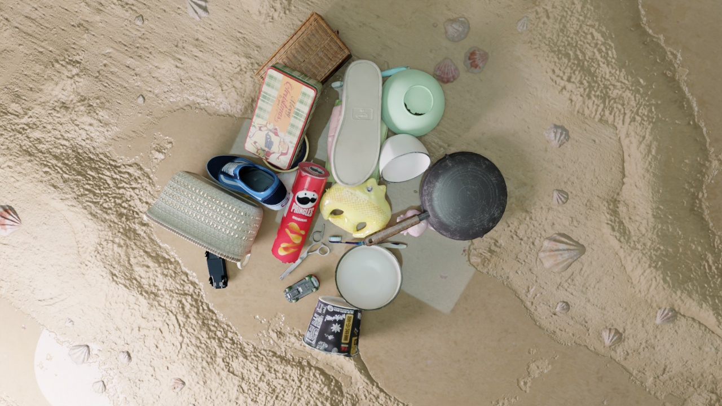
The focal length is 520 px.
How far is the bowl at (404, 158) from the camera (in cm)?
114.3
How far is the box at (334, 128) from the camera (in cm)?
117.8
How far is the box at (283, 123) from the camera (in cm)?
108.4
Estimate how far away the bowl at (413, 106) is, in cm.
112.4
